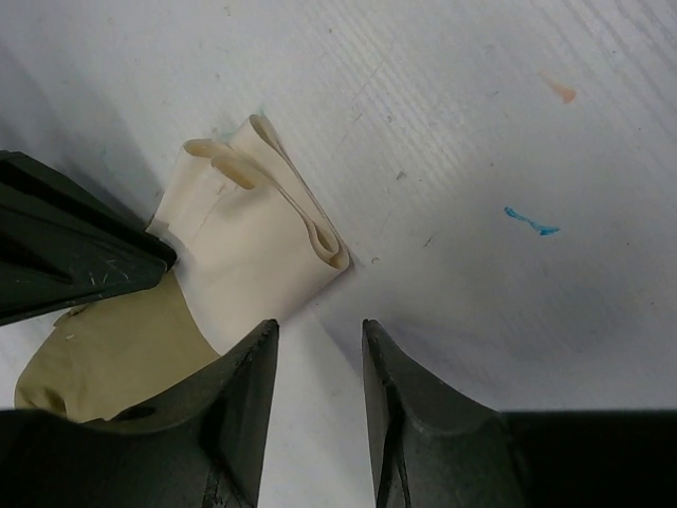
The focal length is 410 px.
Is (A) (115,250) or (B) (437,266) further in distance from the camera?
(A) (115,250)

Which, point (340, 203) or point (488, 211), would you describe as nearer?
point (488, 211)

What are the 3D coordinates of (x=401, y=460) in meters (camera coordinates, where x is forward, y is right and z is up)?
(0.063, 0.009, -0.031)

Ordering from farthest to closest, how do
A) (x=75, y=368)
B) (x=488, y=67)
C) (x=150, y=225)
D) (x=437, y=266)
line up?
(x=75, y=368)
(x=150, y=225)
(x=437, y=266)
(x=488, y=67)

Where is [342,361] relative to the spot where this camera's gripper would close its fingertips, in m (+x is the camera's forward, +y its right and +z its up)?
(0.023, 0.007, -0.019)

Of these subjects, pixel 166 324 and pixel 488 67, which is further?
pixel 166 324

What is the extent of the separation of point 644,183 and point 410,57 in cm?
7.6

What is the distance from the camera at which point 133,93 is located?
0.605 feet

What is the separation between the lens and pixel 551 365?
13.3 centimetres

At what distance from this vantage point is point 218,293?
18.6 cm

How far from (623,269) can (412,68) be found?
0.285 ft

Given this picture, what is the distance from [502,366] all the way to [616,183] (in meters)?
0.07

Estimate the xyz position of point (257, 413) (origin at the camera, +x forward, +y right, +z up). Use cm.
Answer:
(10.3, -2.2, -3.9)

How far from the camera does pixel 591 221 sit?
0.12 metres

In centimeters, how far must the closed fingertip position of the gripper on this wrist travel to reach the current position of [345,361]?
3.0

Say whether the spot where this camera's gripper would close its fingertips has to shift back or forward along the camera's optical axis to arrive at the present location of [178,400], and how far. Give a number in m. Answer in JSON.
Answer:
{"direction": "back", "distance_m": 0.071}

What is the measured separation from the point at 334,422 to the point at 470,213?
0.11 m

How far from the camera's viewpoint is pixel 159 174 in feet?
0.62

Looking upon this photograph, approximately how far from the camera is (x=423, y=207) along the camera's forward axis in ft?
0.46

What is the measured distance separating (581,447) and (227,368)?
79 millimetres

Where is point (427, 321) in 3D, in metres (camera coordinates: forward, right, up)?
(0.149, 0.030, -0.023)

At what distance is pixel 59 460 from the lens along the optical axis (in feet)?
0.12

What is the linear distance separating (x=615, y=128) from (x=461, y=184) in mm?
43

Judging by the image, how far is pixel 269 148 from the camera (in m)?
0.16

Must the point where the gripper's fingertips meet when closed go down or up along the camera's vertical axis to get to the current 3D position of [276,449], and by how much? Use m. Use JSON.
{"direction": "down", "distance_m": 0.071}

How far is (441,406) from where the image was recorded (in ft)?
0.24

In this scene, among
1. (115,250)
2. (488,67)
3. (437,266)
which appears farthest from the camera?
(115,250)
